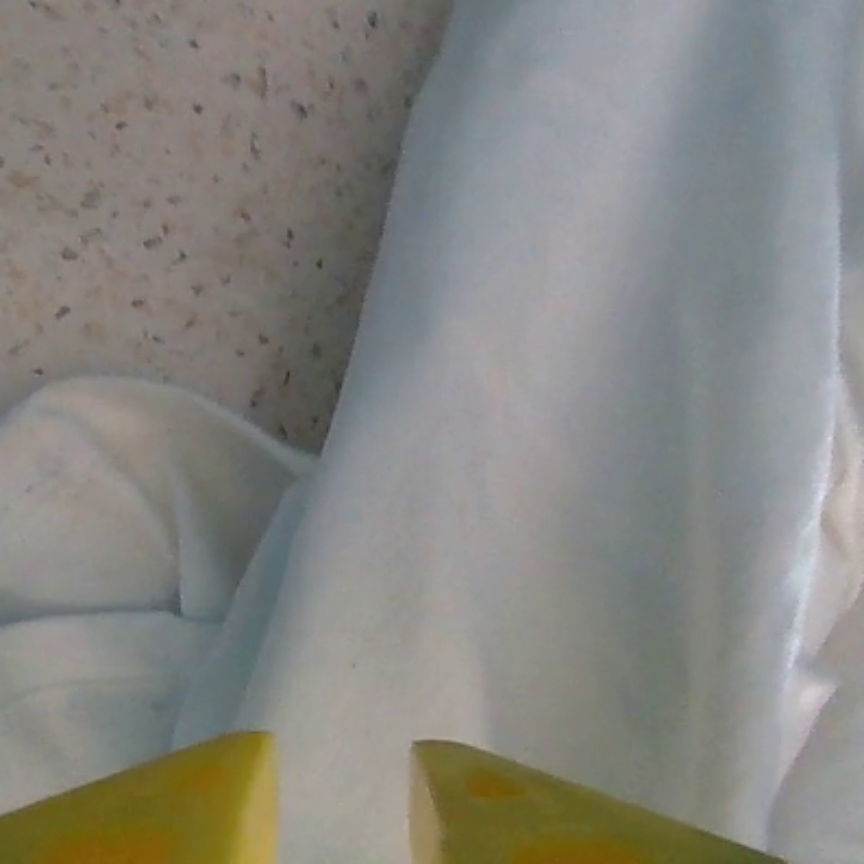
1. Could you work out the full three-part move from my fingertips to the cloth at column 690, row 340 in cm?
Right: 5.8 centimetres, up: 2.8 centimetres and forward: 7.1 centimetres.
